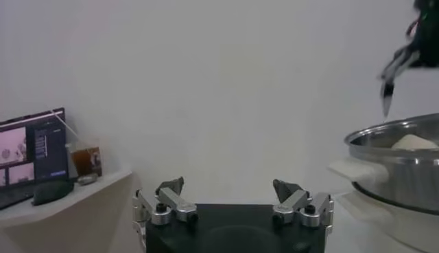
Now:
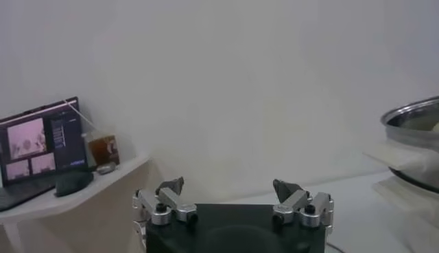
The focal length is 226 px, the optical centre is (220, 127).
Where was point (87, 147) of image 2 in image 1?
[70, 157]
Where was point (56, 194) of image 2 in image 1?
[33, 203]
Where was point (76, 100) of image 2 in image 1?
[62, 111]
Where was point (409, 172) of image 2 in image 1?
[363, 184]
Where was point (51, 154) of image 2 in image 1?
[31, 164]
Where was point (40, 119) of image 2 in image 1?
[23, 128]
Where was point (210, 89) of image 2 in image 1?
[196, 106]
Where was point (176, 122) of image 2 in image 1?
[161, 136]
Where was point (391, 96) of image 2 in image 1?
[361, 120]
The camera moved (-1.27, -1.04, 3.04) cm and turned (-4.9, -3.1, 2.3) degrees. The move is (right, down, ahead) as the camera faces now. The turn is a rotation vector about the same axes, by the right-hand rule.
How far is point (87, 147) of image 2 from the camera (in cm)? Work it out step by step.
Same point in image 1: (70, 157)
Lens distortion: small
With the camera's turn undone = (70, 157) rotated by (4.9, 3.1, -2.3) degrees = (89, 142)
Parallax in y = 142 - 147 = -5 px, too small to triangulate
Estimated depth ~ 75.3 cm
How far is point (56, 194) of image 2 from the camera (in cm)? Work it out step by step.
Same point in image 1: (33, 203)
Lens distortion: small
With the camera's turn undone = (33, 203) rotated by (4.9, 3.1, -2.3) degrees = (60, 186)
Parallax in y = 186 - 194 = -8 px, too small to triangulate
Estimated depth ~ 50.5 cm
